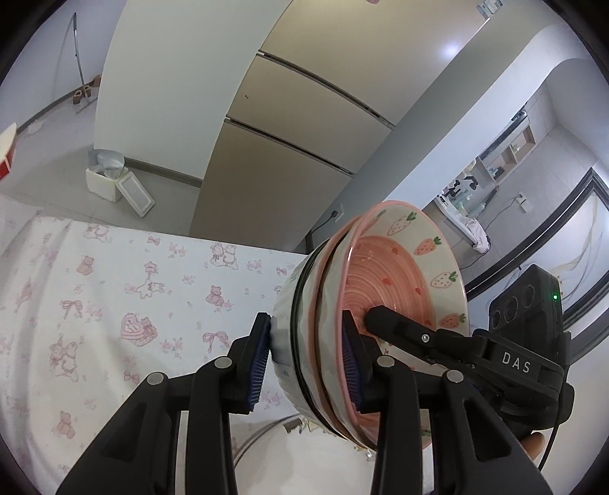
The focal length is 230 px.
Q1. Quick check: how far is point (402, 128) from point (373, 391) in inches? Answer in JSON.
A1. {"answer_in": 51.6}

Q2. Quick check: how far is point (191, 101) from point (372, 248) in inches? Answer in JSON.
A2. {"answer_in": 53.6}

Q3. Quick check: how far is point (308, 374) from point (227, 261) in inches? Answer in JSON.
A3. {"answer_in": 11.1}

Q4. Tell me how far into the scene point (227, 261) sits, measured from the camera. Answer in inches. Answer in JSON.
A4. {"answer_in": 13.1}

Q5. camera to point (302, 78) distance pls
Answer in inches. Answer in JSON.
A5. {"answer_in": 21.7}

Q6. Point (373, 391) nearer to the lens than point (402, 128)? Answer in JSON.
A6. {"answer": true}

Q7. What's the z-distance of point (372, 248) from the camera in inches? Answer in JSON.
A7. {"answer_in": 5.3}

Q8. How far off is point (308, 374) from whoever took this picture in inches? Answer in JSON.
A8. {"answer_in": 3.2}

